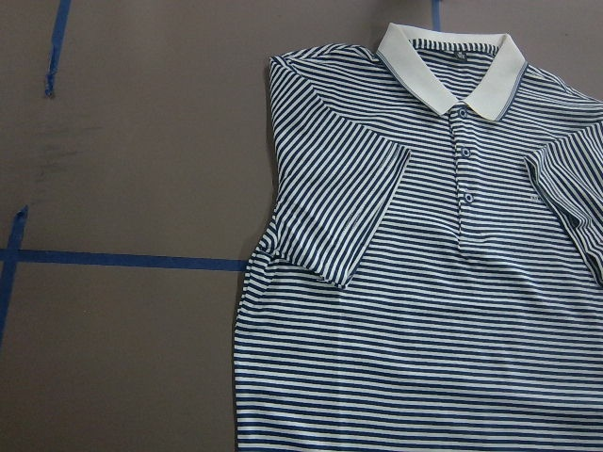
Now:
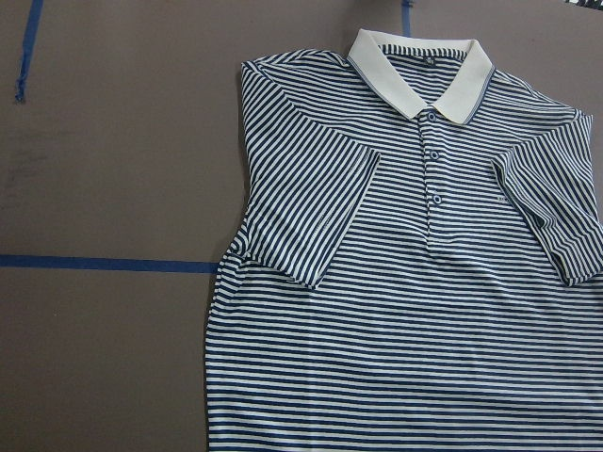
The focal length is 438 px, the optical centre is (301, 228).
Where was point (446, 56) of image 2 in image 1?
[477, 50]
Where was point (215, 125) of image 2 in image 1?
[243, 121]
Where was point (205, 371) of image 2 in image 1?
[234, 370]
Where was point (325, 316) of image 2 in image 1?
[355, 317]
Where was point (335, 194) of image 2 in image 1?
[365, 192]
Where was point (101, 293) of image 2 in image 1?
[130, 290]
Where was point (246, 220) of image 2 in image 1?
[275, 218]
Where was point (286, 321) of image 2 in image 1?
[316, 321]
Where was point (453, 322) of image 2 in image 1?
[485, 324]
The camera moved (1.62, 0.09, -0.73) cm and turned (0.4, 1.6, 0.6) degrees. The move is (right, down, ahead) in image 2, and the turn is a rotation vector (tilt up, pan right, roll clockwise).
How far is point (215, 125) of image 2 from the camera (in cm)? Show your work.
Same point in image 1: (243, 121)
Lens distortion: small
Without the rotation = (243, 121) rotated by (-0.4, -1.6, -0.6) degrees = (230, 124)
Parallax in x = 230 - 215 = 15 px
Pixels from centre = 230 - 301 = -71 px
Depth = (focal length * move right - pixels from centre * move ahead) / parallax = (438 * 1.62 - (-71) * (-0.73)) / 15 = (709.56 - 51.83) / 15 = 657.73 / 15 = 43.8 cm
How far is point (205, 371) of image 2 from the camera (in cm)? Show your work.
Same point in image 1: (234, 370)
Lens distortion: small
Without the rotation = (234, 370) rotated by (-0.4, -1.6, -0.6) degrees = (223, 375)
Parallax in x = 223 - 205 = 18 px
Pixels from centre = 223 - 301 = -78 px
Depth = (focal length * move right - pixels from centre * move ahead) / parallax = (438 * 1.62 - (-78) * (-0.73)) / 18 = (709.56 - 56.94) / 18 = 652.62 / 18 = 36.3 cm
